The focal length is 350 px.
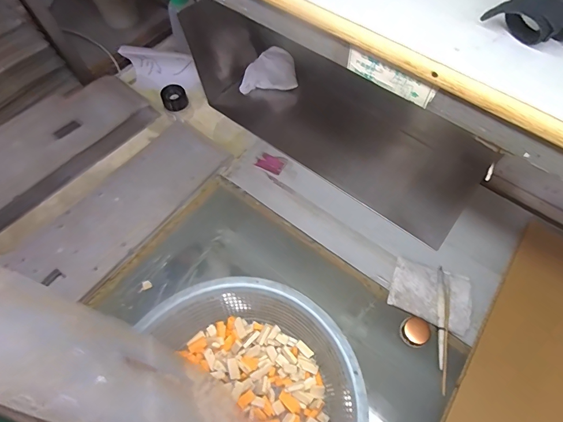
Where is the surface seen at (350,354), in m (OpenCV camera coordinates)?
(0.072, 0.149, 0.363)

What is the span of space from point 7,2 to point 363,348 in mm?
671

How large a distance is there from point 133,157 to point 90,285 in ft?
0.639

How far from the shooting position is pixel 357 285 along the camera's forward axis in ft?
1.620

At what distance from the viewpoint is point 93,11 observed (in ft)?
2.228

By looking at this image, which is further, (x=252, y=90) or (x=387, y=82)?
(x=252, y=90)

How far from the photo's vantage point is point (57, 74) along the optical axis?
614 millimetres

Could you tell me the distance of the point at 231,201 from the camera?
55.5cm

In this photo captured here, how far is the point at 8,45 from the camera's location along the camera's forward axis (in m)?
0.529

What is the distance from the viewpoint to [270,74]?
606mm

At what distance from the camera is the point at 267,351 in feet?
1.411

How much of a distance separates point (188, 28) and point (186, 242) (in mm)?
315

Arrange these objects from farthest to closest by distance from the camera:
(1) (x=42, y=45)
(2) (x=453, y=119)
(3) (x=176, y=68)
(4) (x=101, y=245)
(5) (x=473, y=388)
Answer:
(3) (x=176, y=68), (1) (x=42, y=45), (4) (x=101, y=245), (5) (x=473, y=388), (2) (x=453, y=119)

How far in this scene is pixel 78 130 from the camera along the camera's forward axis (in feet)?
1.840

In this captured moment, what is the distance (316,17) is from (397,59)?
0.057 metres

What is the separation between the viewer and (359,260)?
0.507 metres

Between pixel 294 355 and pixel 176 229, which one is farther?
pixel 176 229

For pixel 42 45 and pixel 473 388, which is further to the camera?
pixel 42 45

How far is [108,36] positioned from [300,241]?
1.866ft

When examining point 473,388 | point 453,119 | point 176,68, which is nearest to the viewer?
point 453,119

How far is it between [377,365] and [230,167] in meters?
0.363

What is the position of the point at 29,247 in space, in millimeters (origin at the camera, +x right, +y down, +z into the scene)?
(-329, 47, 493)

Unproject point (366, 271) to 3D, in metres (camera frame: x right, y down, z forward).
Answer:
(0.122, 0.086, 0.499)
